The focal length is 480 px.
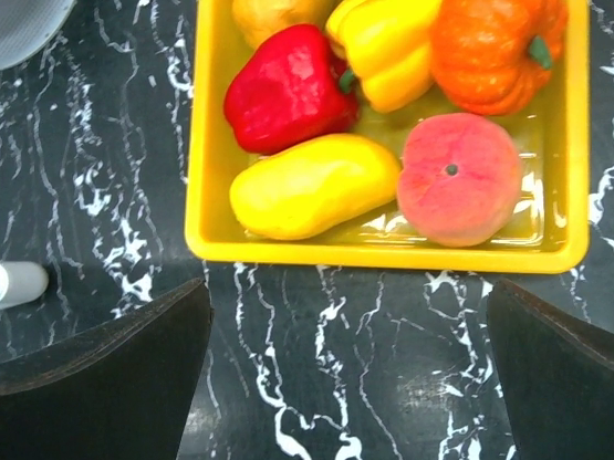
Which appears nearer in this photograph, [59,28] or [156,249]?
[156,249]

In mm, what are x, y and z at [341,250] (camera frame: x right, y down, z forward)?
(21, 12, 291)

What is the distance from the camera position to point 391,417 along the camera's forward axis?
0.337 m

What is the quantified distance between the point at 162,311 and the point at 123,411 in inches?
1.02

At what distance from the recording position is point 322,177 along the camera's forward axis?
0.305 m

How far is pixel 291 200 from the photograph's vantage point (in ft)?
1.024

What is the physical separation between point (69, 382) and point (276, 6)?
29.9 centimetres

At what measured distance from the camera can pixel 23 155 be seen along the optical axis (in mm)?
457

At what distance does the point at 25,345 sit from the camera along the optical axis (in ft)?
1.458

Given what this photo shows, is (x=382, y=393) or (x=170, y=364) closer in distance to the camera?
(x=170, y=364)

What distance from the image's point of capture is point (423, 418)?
33.0 centimetres

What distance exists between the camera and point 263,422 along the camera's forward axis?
36.8 centimetres

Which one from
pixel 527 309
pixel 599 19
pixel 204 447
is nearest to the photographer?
pixel 527 309

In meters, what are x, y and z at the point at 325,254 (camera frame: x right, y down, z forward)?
(0.012, 0.015, 0.294)

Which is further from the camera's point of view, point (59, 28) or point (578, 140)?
point (59, 28)

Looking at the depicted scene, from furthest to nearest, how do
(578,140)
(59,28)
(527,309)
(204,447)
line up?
(59,28) > (204,447) > (578,140) > (527,309)

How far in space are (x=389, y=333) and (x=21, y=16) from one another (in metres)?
0.436

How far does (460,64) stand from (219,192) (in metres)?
0.180

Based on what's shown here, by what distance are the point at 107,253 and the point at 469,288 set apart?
29.7 centimetres

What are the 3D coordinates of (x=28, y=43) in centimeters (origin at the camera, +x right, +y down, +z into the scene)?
(-25.3, -17.0, 45.9)

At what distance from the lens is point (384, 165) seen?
30.2 cm

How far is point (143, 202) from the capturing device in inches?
16.27

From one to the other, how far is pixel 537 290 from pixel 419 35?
182 mm
